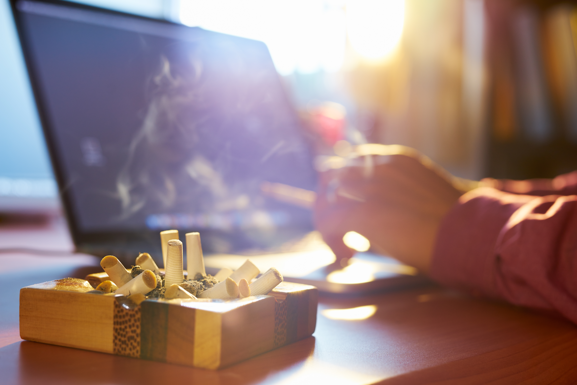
sensor-to-wooden ashtray at pixel [167, 323] distance (cm) = 26.7
the spot at [518, 243]-the spot at [266, 304] closer to camera = spot at [266, 304]
the spot at [514, 250] camera depth (cm) = 38.9
